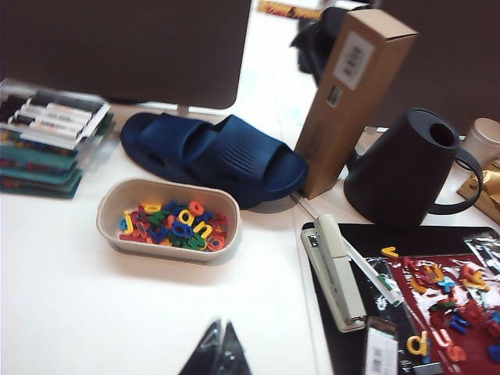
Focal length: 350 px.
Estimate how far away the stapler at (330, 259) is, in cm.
46.1
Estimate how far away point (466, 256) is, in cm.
58.5
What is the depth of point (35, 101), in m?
0.565
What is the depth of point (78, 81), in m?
0.650
